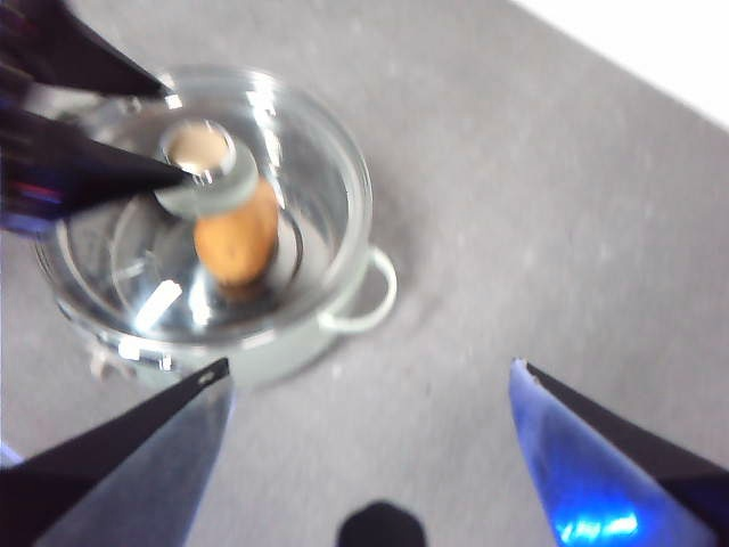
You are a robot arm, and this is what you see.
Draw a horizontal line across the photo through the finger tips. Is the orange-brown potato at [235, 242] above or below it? The orange-brown potato at [235, 242] appears above the finger tips in the photo.
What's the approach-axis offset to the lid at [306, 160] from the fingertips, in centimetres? That'd be 32.1 cm.
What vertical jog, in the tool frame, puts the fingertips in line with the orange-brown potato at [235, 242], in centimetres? Shift 5.2 cm down.
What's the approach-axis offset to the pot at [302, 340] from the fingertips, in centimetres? That'd be 22.3 cm.
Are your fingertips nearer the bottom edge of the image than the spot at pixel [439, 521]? No.
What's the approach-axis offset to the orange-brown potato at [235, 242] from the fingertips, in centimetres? That'd be 27.0 cm.
